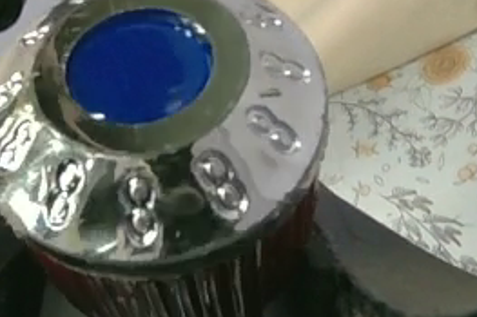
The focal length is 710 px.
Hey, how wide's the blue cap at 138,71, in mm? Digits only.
18
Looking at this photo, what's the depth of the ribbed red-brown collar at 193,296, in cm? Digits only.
8.2
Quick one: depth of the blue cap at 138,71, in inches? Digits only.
3.4
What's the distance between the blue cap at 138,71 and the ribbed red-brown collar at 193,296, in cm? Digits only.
2.7
